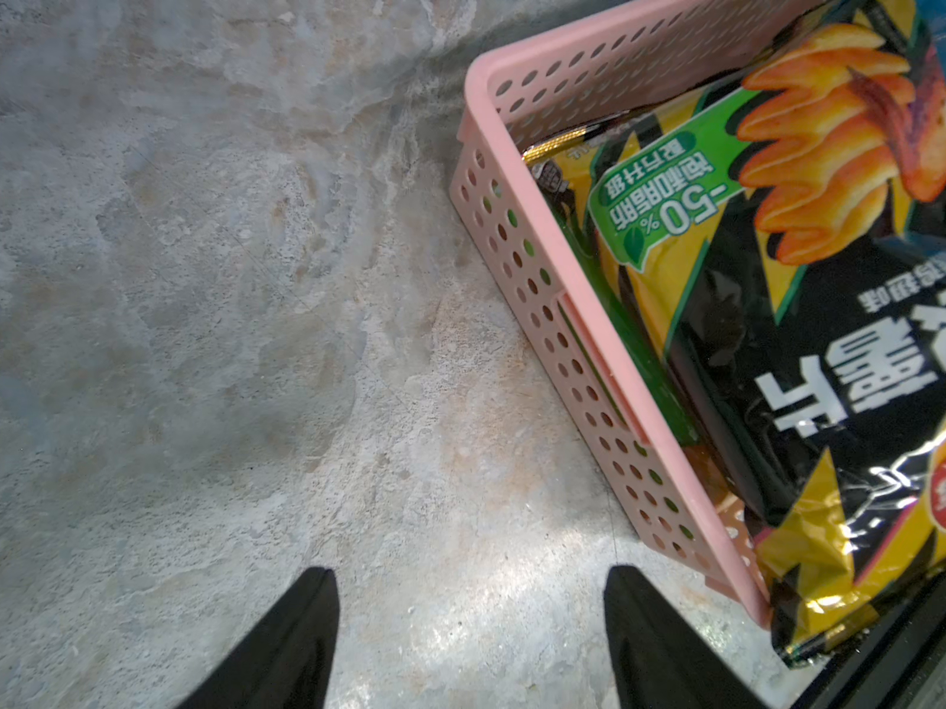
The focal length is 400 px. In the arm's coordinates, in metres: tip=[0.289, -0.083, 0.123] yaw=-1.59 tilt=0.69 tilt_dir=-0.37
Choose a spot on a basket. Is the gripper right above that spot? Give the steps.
Basket: pixel (621, 60)
Where the gripper would land: (410, 504)
Gap right in the image ≈ 0.102 m
Gap up in the image ≈ 0.219 m
Image right, in the arm's axes = (cos(yaw), sin(yaw)) = (cos(-1.59), sin(-1.59)) = (-0.019, -1.000)
Image up, in the arm's axes = (-sin(yaw), cos(yaw)) = (1.000, -0.019)
Move = gap right · image right + gap up · image up = 0.102 · (-0.019, -1.000) + 0.219 · (1.000, -0.019) = (0.217, -0.106) m
Target = tip + move = (0.289, -0.083) + (0.217, -0.106) = (0.506, -0.189) m
Length of the move = √(0.217² + (-0.106)²) = 0.242 m
Lined up (within 0.02 m)? 0.242 ≥ 0.02, so no
